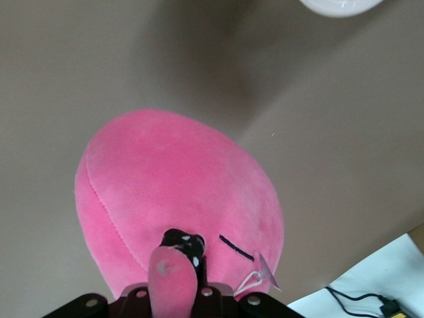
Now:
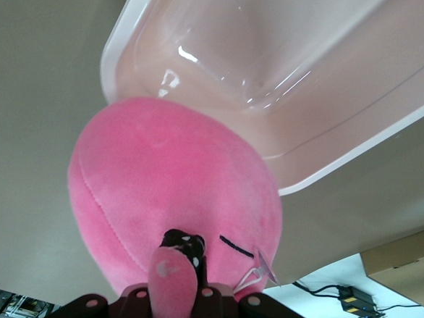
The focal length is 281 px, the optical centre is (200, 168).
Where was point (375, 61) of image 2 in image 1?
out of view
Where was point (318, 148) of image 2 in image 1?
out of view
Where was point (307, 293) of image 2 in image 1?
[340, 313]
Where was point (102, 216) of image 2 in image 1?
moved
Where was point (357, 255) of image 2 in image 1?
[404, 237]
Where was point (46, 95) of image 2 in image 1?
out of view
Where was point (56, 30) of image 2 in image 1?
out of view
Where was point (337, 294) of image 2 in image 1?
[378, 313]
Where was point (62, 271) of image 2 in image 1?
[36, 273]
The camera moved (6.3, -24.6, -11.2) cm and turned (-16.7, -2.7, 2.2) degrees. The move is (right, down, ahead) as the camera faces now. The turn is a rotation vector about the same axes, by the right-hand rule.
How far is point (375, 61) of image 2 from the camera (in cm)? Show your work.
Match in image 1: out of view, so can't triangulate
Depth by eye: about 28.4 cm
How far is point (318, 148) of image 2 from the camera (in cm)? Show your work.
Match in image 1: out of view, so can't triangulate
Depth by eye: about 29.4 cm
